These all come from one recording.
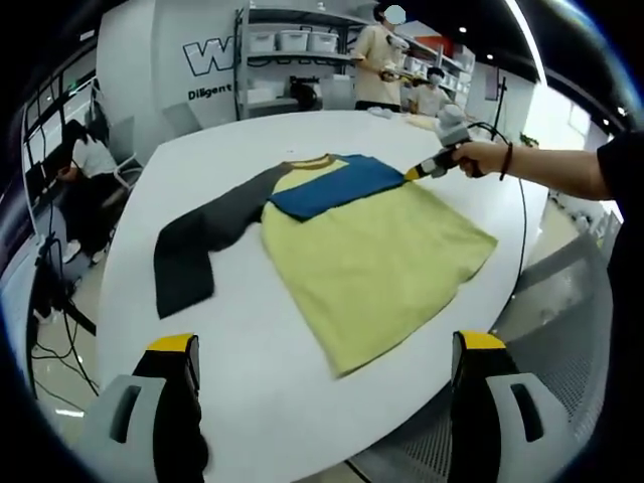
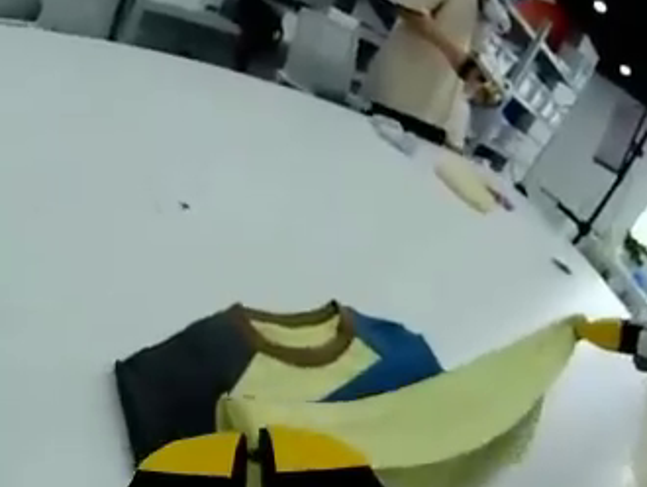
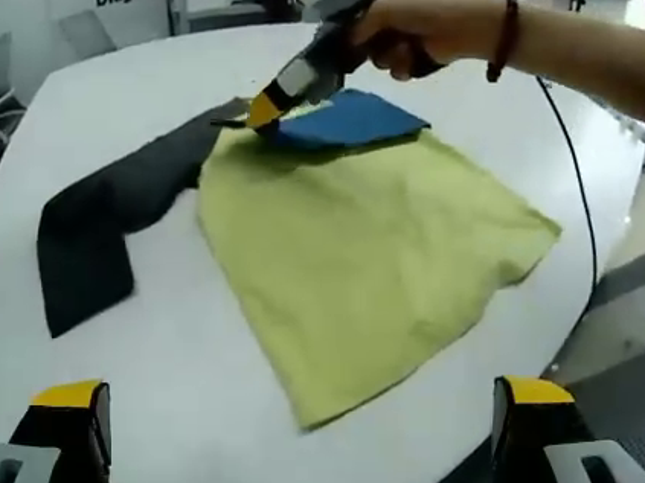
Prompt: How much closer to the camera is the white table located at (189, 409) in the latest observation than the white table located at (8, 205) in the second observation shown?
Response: 13.2 cm.

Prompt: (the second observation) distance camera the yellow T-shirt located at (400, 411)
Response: Roughly 21.0 cm.

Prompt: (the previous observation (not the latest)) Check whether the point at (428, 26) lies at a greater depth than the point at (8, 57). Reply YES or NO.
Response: YES.

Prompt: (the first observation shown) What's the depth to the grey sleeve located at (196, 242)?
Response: Roughly 27.0 cm.

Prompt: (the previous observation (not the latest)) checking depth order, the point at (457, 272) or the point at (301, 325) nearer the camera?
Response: The point at (301, 325).

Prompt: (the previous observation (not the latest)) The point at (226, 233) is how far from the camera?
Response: Roughly 44.7 cm.

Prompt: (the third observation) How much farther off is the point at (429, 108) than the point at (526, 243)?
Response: Roughly 21.1 cm.

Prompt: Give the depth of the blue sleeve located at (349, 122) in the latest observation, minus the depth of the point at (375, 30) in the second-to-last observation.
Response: -244.4 cm.

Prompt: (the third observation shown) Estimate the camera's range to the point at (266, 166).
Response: Roughly 33.4 cm.

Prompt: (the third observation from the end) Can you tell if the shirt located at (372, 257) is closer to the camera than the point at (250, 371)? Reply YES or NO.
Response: NO.

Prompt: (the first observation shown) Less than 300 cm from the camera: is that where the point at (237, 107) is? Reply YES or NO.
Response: YES.

